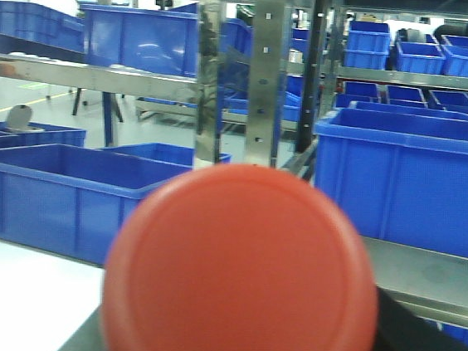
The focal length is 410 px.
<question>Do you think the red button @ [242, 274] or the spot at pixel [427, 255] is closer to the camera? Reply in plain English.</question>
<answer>The red button @ [242, 274].</answer>
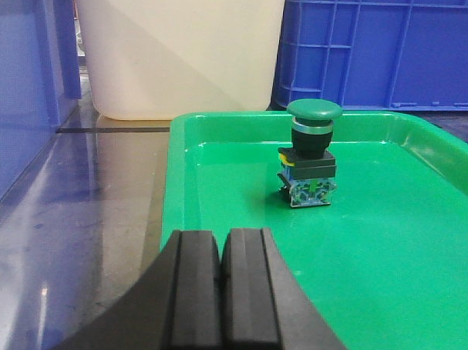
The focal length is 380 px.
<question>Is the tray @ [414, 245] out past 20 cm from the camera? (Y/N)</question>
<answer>Y</answer>
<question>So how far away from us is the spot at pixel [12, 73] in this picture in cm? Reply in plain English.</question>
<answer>28.8 cm.</answer>
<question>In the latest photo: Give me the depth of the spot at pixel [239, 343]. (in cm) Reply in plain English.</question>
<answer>It's 6.8 cm away.</answer>
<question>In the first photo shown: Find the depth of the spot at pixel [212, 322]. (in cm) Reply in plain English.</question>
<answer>Estimated at 6.7 cm.</answer>
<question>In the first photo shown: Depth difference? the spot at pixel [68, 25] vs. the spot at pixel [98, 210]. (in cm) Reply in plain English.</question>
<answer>51.1 cm more distance.</answer>
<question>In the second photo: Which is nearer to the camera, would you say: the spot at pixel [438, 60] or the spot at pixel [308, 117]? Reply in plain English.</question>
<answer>The spot at pixel [308, 117] is nearer.</answer>
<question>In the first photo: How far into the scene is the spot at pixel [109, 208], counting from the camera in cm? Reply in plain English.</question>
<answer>81.2 cm from the camera.</answer>
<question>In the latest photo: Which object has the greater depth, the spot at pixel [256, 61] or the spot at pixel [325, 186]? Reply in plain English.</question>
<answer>The spot at pixel [256, 61] lies farther out.</answer>
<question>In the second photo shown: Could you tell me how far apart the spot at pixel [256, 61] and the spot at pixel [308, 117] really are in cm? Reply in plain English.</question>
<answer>Somewhere around 20.3 cm.</answer>
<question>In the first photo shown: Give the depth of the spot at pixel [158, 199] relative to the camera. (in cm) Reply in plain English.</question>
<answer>I'd estimate 7.5 cm.</answer>
